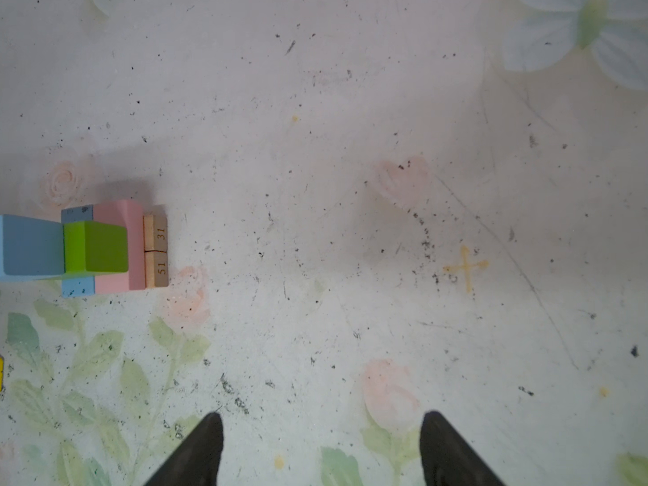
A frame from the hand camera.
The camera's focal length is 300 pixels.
farther target (the surface at (x=303, y=133), the surface at (x=552, y=331)): The surface at (x=303, y=133).
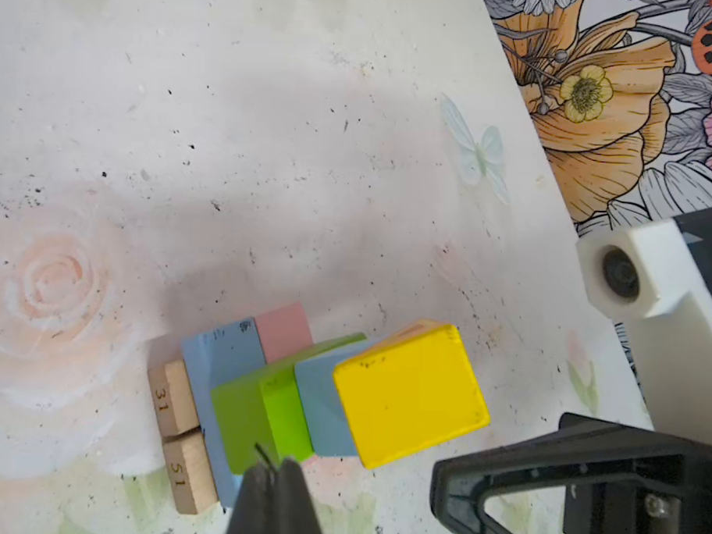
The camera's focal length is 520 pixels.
farther target (the surface at (x=142, y=453), the surface at (x=323, y=240)): The surface at (x=323, y=240).
